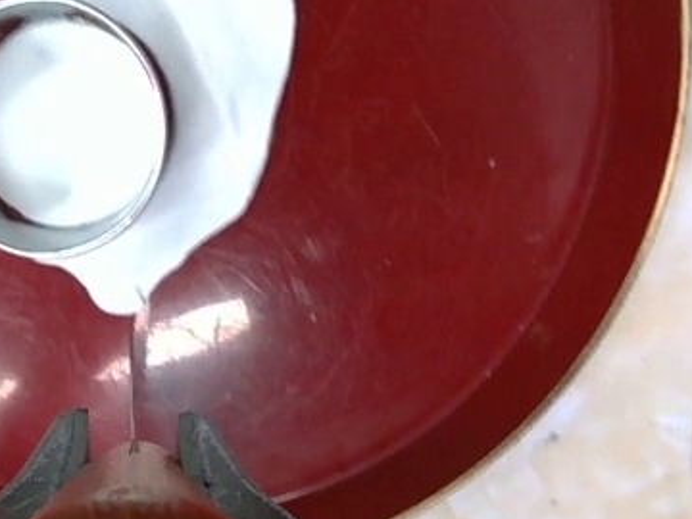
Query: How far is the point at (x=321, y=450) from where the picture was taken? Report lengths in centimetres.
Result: 30 centimetres.
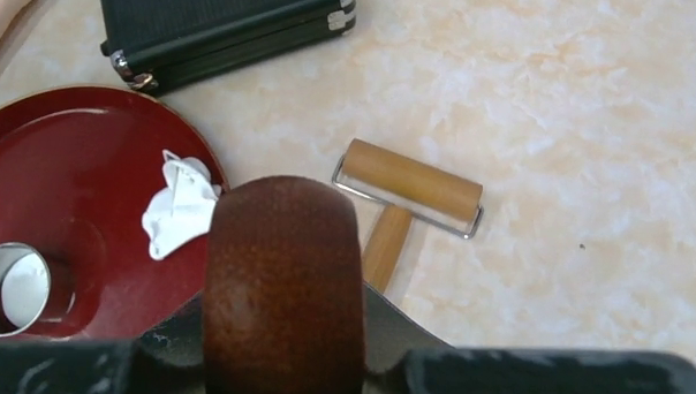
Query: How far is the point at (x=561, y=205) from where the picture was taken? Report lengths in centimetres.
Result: 40 centimetres.
